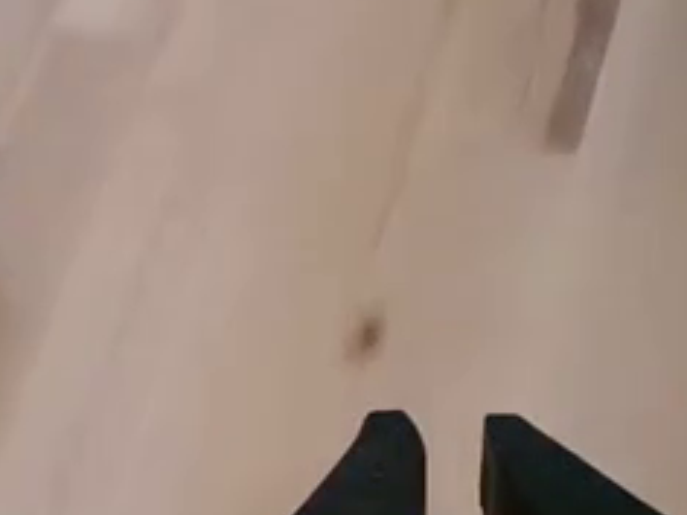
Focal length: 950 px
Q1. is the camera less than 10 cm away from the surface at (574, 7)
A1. no

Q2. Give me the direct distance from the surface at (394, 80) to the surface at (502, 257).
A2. 0.063 m

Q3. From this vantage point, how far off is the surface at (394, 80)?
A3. 0.268 m

